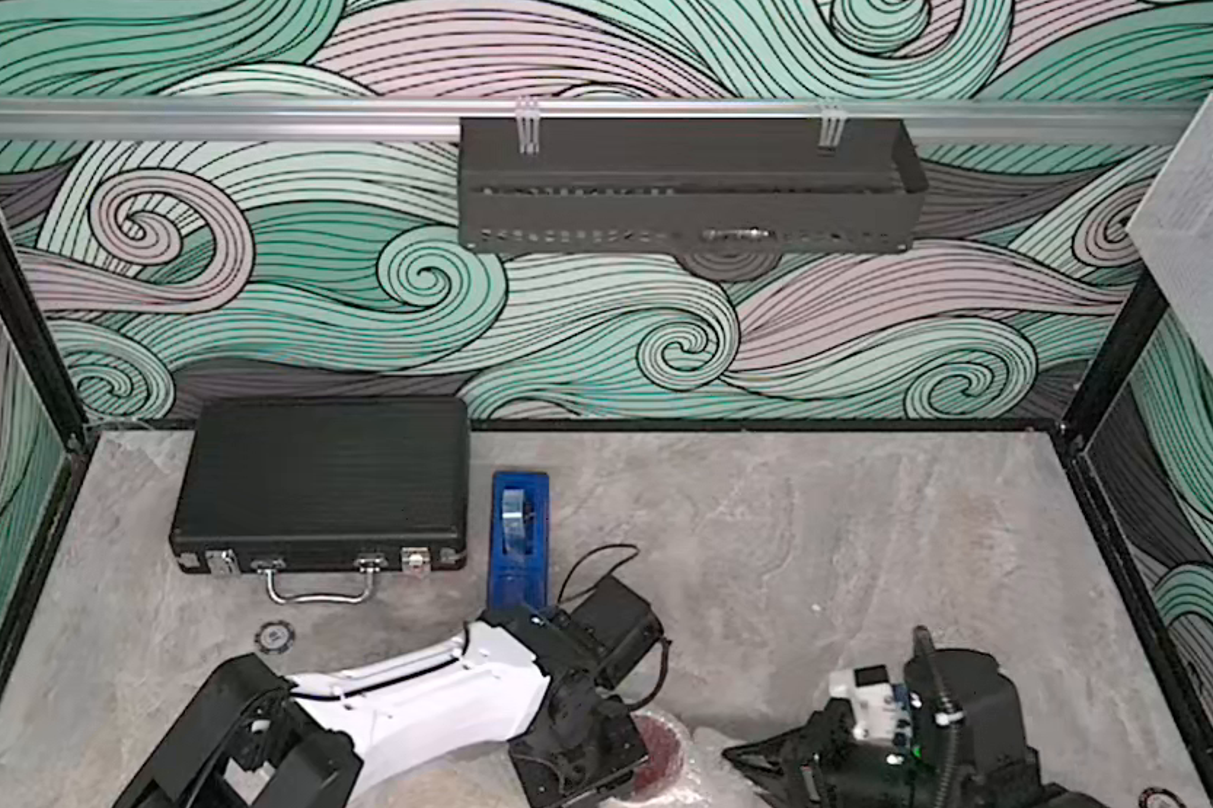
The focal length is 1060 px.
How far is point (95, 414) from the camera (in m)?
1.273
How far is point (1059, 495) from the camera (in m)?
1.185
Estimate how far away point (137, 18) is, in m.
0.929
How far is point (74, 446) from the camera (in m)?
1.268
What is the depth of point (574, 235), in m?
1.048
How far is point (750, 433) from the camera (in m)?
1.246
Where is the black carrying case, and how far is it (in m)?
(389, 492), 1.101 m
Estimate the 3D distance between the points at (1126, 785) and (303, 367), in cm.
94.0
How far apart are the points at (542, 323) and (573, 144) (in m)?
0.235
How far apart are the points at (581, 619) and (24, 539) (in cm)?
73.2
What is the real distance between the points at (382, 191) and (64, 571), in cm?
51.5
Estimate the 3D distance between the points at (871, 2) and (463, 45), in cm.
35.6
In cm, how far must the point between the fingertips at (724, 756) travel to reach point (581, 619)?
16.6
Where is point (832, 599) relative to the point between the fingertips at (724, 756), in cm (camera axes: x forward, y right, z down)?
26.6, 16.0, -9.9
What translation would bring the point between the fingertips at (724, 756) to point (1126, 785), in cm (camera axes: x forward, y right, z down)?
12.5, 37.9, 5.5
